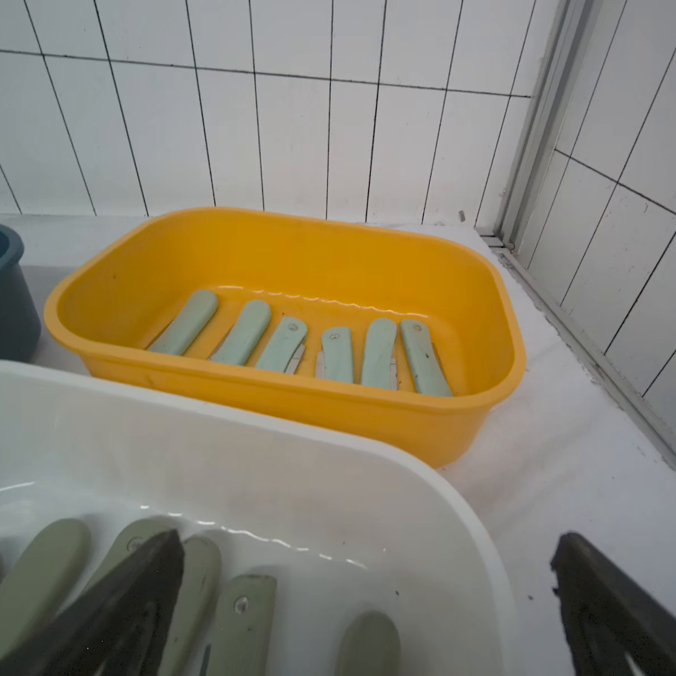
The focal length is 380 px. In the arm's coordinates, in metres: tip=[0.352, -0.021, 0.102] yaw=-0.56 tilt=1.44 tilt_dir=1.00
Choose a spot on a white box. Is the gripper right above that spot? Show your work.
White box: at (75, 437)
Where the gripper would land: (350, 664)
Error right in the image ≈ -0.125 m
Error up in the image ≈ 0.063 m
Image right, in the arm's axes = (cos(yaw), sin(yaw)) = (cos(-0.56), sin(-0.56)) = (0.847, -0.531)
Image up, in the arm's axes = (-sin(yaw), cos(yaw)) = (0.531, 0.847)
Move = error right × image right + error up × image up = -0.125 × (0.847, -0.531) + 0.063 × (0.531, 0.847) = (-0.072, 0.120) m
Goal = tip + move = (0.352, -0.021) + (-0.072, 0.120) = (0.280, 0.099) m
Distance to move = √((-0.072)² + 0.120²) = 0.140 m
Lined up (within 0.02 m)? 0.140 ≥ 0.02, so no
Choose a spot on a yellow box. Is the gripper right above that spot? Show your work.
Yellow box: at (309, 263)
Where the gripper would land: (350, 664)
Error right in the image ≈ -0.045 m
Error up in the image ≈ 0.229 m
Image right, in the arm's axes = (cos(yaw), sin(yaw)) = (cos(-0.56), sin(-0.56)) = (0.847, -0.531)
Image up, in the arm's axes = (-sin(yaw), cos(yaw)) = (0.531, 0.847)
Move = error right × image right + error up × image up = -0.045 × (0.847, -0.531) + 0.229 × (0.531, 0.847) = (0.083, 0.218) m
Goal = tip + move = (0.352, -0.021) + (0.083, 0.218) = (0.435, 0.197) m
Distance to move = √(0.083² + 0.218²) = 0.233 m
Lined up (within 0.02 m)? 0.233 ≥ 0.02, so no
